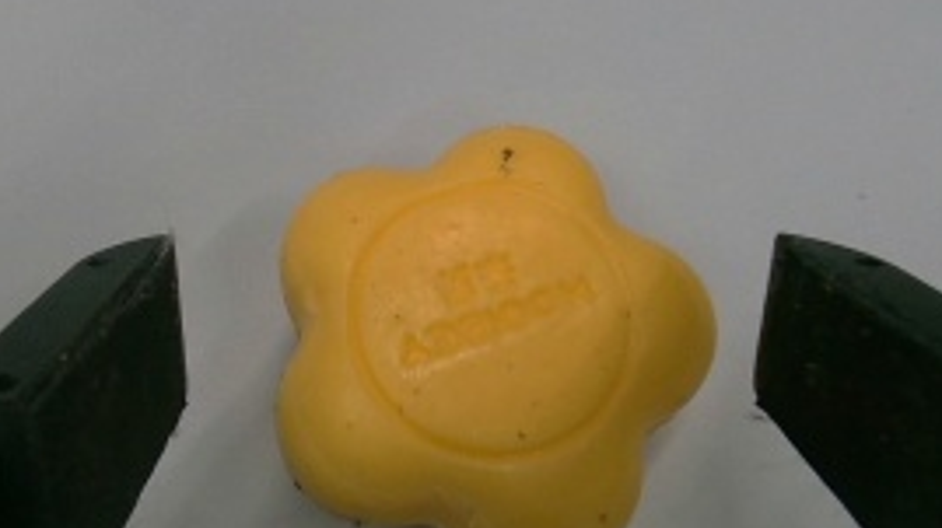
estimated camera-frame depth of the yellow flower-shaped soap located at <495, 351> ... 101 millimeters
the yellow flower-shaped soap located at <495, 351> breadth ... 60 millimeters
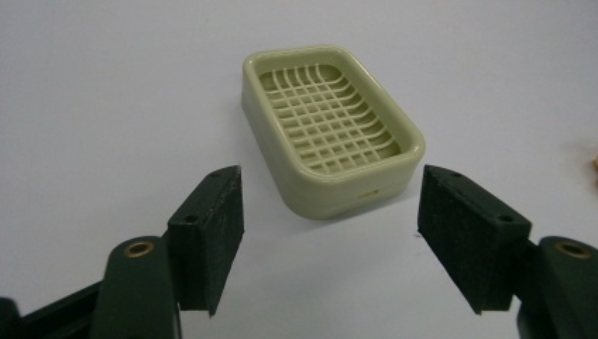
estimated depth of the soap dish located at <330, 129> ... 197 millimeters
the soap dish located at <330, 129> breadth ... 90 millimeters
